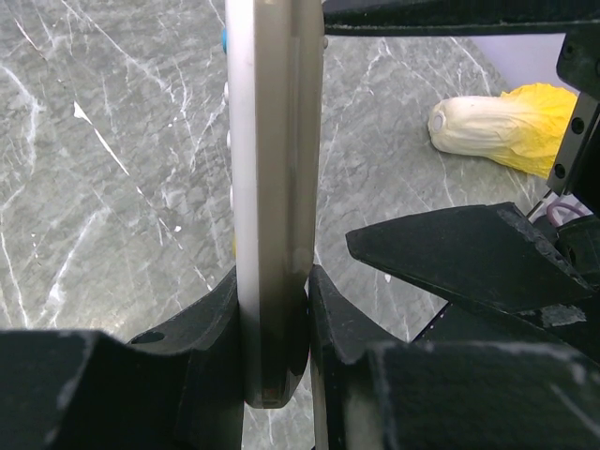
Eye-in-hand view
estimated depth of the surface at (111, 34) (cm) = 42.1
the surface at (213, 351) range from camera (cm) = 7.1
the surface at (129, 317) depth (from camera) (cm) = 34.0
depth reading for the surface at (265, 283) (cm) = 9.6
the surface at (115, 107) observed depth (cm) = 39.7
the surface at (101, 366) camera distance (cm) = 3.7
